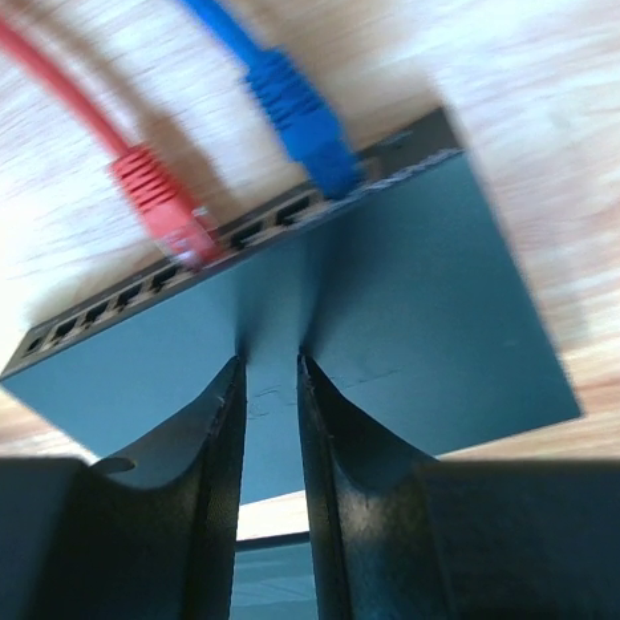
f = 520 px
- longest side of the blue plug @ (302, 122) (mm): 34
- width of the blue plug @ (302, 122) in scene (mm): 12
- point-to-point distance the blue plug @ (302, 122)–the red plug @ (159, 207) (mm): 41
